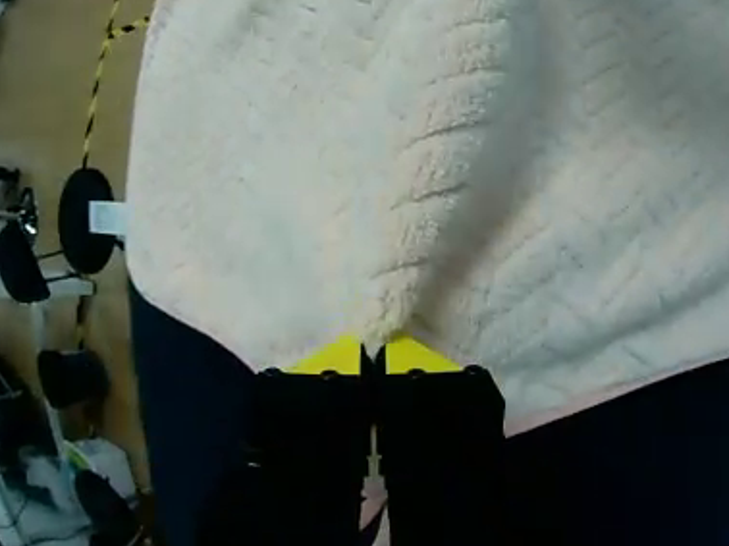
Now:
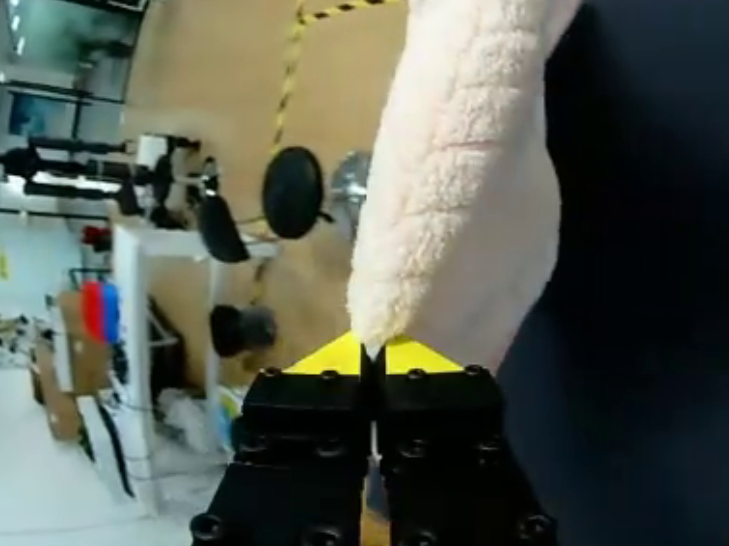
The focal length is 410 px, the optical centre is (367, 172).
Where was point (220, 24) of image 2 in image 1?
[41, 42]
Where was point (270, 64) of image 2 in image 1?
[82, 84]
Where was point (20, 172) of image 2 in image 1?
out of view
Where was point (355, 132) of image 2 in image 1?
hidden
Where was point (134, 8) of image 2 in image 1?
out of view
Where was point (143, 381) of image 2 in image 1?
out of view
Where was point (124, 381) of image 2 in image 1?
out of view
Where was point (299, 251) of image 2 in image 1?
[112, 286]
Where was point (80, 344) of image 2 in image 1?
out of view
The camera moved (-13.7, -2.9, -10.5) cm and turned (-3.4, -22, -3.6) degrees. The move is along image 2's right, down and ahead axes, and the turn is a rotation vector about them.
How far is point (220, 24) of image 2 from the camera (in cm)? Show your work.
In image 1: (41, 42)
Lens distortion: too large to triangulate
Estimated depth ≈ 238.1 cm
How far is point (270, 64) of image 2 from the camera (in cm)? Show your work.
In image 1: (82, 84)
Lens distortion: too large to triangulate
Estimated depth ≈ 194.6 cm
